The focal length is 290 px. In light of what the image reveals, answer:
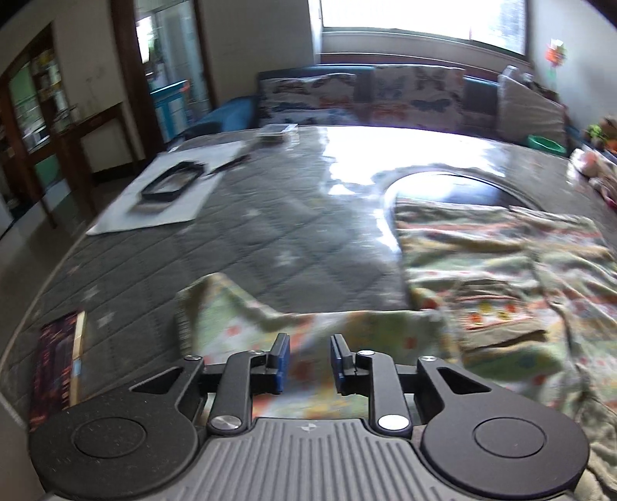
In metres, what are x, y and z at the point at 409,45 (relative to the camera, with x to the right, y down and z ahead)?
(0.857, -1.946, 1.804)

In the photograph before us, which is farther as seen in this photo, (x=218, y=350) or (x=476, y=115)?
(x=476, y=115)

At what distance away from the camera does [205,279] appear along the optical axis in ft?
0.793

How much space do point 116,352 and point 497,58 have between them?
3167mm

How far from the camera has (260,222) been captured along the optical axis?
330 mm

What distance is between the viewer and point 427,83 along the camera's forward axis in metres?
1.408

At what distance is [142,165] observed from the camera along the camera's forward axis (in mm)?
2289

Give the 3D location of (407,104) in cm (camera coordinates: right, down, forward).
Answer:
(60.7, -103.1, 150.0)

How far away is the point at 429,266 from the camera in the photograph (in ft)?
0.855

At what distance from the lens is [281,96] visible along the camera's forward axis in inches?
62.08

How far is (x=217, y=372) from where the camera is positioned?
90 millimetres

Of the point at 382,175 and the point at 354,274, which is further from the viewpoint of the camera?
the point at 382,175

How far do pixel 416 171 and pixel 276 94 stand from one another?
5.140ft

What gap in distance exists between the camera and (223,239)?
12.29 inches

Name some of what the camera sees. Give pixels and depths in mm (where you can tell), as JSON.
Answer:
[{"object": "grey quilted table", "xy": [270, 239], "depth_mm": 306}, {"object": "pale green patterned garment", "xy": [498, 270], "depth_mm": 244}, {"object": "dark booklet", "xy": [58, 366]}]

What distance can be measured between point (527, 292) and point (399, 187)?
0.221 m

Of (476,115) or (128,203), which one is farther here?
(476,115)

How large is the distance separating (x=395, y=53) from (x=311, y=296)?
8.552 ft
